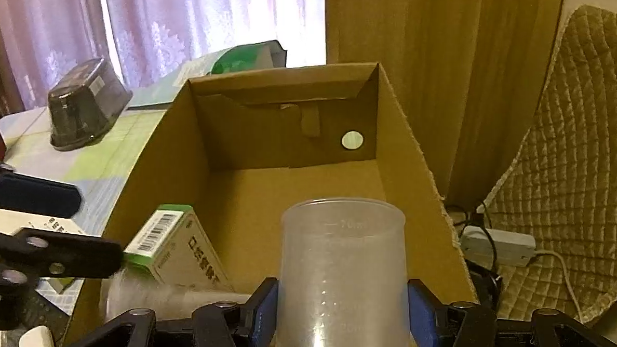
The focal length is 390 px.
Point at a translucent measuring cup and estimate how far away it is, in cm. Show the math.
Position in the image: (343, 295)
Edge pixels: (278, 292), (406, 292)
Size in the image = 406 - 278 = 128 px
Physical size: about 4.5 cm
Depth = focal length * physical size / size in the image = 390 * 4.5 / 128 = 13.7 cm
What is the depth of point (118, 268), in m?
0.152
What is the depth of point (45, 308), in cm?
28.4
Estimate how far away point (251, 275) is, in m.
0.346
